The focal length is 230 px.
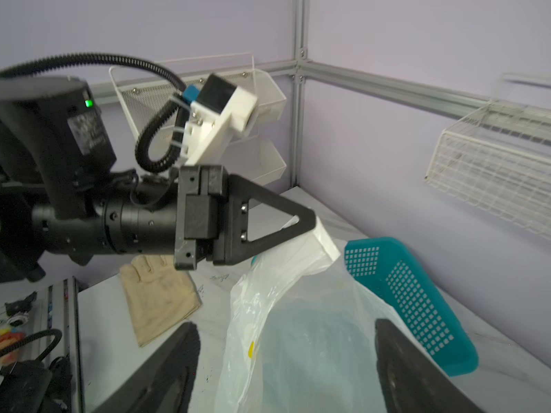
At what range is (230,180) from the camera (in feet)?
0.59

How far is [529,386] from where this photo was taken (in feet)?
1.35

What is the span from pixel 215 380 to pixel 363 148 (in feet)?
1.95

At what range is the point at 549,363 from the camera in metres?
0.44

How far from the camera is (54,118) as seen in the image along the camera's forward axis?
0.424 feet

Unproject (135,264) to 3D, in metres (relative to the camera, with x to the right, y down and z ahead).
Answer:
(-0.365, 0.140, 0.626)

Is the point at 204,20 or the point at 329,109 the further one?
the point at 329,109

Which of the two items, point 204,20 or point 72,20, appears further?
point 204,20

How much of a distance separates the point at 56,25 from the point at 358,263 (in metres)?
0.72

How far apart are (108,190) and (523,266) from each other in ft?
2.13

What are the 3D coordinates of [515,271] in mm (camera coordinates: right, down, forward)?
(464, 118, 436)

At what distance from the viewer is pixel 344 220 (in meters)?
0.74

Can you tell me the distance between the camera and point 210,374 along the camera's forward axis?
0.45m

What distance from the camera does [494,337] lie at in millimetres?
470

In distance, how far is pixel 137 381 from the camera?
67 mm

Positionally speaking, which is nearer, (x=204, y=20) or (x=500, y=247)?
(x=500, y=247)

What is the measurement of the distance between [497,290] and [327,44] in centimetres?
65.8

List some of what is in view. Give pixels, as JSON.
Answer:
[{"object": "plastic bag", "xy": [295, 339]}]
